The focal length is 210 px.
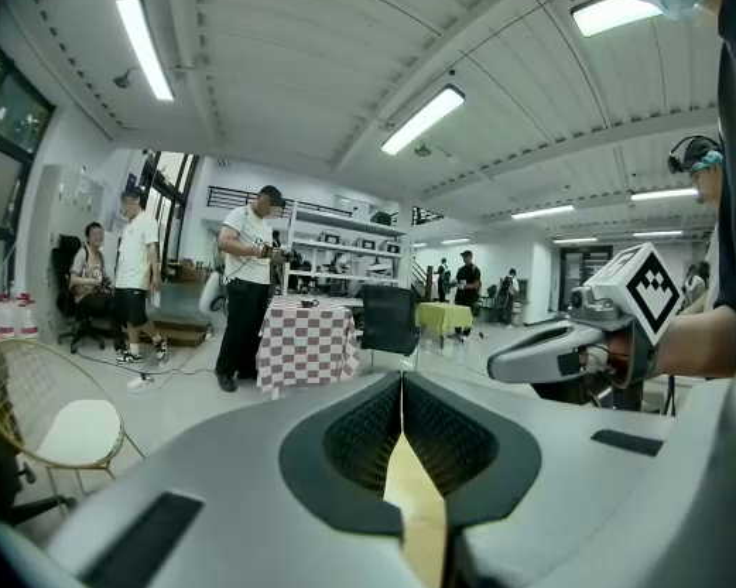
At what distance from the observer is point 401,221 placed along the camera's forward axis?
4.298 metres

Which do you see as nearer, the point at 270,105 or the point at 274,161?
the point at 270,105

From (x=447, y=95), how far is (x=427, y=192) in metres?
3.018

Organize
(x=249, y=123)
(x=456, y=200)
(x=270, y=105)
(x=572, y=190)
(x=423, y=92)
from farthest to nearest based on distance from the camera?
(x=456, y=200), (x=572, y=190), (x=249, y=123), (x=270, y=105), (x=423, y=92)

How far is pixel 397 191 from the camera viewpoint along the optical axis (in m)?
4.147

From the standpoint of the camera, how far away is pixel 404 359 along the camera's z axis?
281.0cm

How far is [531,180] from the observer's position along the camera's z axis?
9.099 ft

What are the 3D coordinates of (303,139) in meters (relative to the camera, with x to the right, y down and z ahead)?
(-1.063, -2.315, 2.738)

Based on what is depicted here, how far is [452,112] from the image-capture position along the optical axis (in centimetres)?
179.5

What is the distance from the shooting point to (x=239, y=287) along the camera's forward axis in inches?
65.91

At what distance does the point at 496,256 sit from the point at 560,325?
6.503 metres

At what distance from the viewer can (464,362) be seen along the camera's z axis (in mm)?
2749

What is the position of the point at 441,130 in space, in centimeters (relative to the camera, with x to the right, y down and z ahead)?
(90.2, -211.9, 217.9)

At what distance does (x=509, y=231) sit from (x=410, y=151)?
13.876ft

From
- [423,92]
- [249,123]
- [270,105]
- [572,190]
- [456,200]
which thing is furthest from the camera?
[456,200]

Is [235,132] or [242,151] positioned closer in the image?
[235,132]

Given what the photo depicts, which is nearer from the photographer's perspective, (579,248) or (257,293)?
(257,293)

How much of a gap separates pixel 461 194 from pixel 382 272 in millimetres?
2516

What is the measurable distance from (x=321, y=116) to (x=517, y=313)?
6351mm

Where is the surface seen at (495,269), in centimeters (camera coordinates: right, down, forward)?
(374.4, -68.6, 556.3)

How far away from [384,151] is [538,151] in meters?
2.318

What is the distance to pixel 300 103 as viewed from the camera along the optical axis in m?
1.956

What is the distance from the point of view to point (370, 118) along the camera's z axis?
73.90 inches
